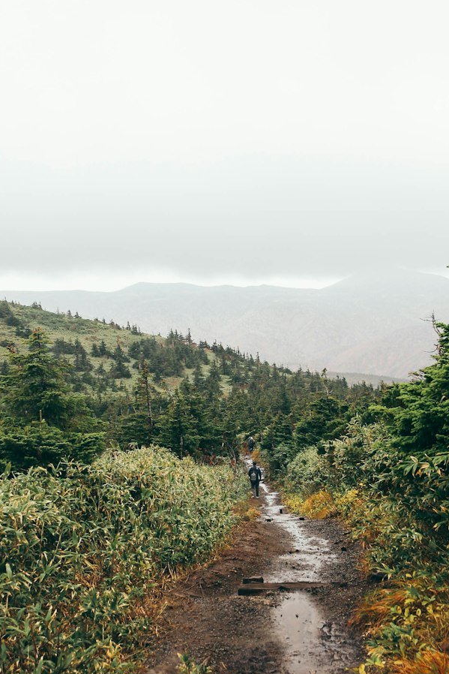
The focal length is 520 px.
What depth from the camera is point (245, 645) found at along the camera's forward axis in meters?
7.66

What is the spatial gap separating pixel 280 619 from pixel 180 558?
2879 mm

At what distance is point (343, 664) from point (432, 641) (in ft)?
4.92

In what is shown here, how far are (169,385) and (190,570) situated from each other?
202 ft

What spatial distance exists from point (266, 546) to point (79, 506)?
23.9 feet

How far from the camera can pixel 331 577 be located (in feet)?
36.0

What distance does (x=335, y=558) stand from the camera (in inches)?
508

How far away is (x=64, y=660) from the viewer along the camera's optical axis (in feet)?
16.8

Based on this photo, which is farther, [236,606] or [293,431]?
[293,431]

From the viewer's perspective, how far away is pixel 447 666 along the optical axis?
522cm

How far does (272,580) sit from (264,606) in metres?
1.73

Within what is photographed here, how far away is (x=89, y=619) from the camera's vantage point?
6823 mm

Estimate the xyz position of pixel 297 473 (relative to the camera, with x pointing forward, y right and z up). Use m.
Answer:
(32.93, 4.81, -9.12)

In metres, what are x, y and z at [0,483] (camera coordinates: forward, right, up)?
(8.50, -3.63, -2.45)

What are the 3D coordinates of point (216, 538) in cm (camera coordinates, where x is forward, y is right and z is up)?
(1247, -19, -509)

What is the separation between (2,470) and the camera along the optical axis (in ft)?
45.3

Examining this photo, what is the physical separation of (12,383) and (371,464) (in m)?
11.7

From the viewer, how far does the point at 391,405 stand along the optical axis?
16.5 m

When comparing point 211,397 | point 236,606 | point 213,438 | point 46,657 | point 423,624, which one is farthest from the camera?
point 211,397

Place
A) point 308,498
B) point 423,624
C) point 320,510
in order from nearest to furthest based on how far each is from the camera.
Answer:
1. point 423,624
2. point 320,510
3. point 308,498

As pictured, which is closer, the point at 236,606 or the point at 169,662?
the point at 169,662

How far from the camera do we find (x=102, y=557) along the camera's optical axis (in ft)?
29.0

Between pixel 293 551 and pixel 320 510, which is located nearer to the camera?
pixel 293 551
